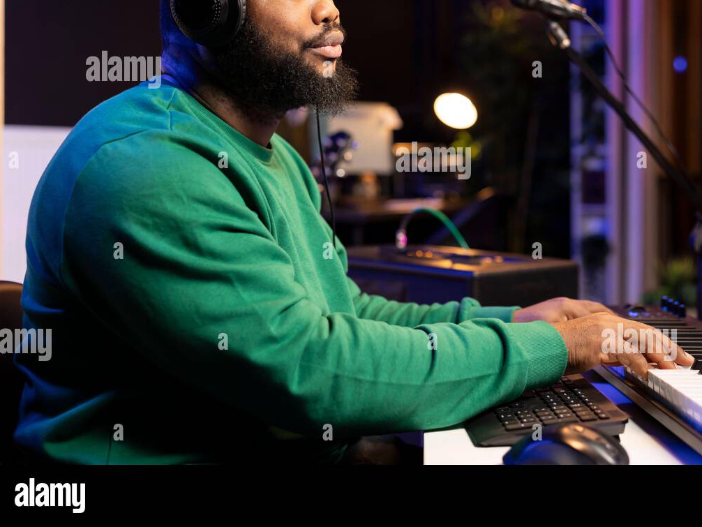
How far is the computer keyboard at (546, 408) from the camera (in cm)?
100.2
